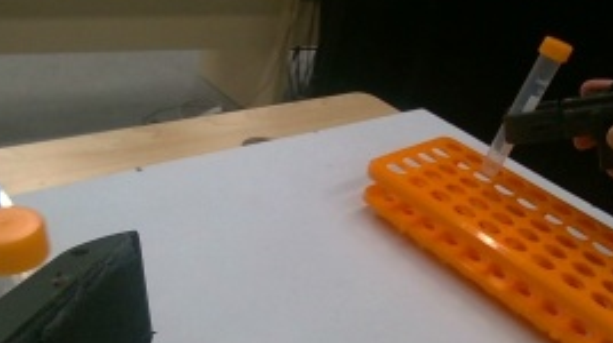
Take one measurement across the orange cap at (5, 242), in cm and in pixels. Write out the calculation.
Physical span ~ 1.9 cm
Edge pixels: (0, 210), (11, 273)
Apparent span = sqrt((11 - 0)**2 + (273 - 210)**2) = 64 px
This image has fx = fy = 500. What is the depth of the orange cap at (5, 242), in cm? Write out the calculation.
Depth = focal length * physical span / apparent span = 500 * 1.9 / 64 = 14.8 cm
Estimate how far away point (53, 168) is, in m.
0.42
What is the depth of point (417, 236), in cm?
39.4
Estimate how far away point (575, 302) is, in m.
0.32
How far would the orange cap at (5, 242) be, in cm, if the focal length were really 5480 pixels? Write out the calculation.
Depth = focal length * physical span / apparent span = 5480 * 1.9 / 64 = 162.7 cm
